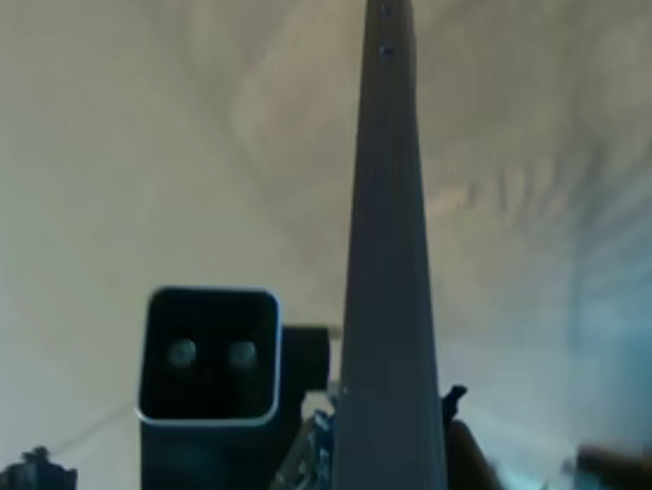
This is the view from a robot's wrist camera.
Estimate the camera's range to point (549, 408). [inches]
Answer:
21.1 in.
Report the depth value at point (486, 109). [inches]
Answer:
15.5 in.
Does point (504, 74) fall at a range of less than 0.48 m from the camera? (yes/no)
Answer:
Yes.
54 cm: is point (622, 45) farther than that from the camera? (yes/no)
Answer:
No.
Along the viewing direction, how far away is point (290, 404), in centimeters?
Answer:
24.4 cm.
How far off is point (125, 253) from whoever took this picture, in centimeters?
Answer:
89.5 cm.
